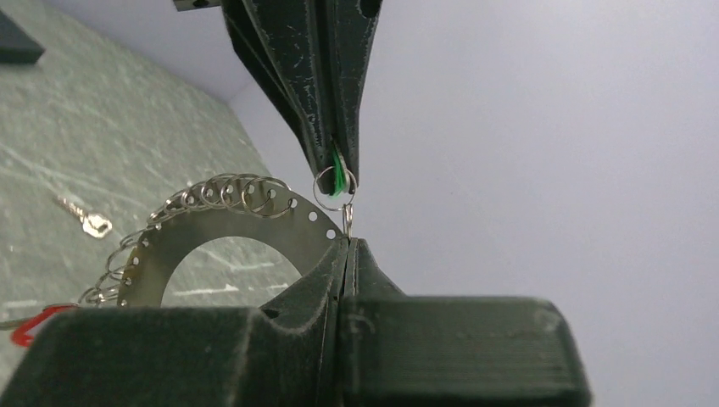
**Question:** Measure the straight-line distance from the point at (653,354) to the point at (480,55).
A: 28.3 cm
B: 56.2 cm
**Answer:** B: 56.2 cm

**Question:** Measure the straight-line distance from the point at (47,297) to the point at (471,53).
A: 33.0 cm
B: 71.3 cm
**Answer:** B: 71.3 cm

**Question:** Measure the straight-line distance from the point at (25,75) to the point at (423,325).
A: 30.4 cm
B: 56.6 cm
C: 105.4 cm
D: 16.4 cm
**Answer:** B: 56.6 cm

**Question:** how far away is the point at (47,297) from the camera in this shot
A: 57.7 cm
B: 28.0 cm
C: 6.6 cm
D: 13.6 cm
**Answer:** B: 28.0 cm

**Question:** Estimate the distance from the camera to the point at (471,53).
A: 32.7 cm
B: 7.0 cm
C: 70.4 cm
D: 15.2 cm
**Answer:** C: 70.4 cm

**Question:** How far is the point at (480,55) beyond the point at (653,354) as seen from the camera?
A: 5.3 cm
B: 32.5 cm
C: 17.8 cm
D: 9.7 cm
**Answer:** C: 17.8 cm

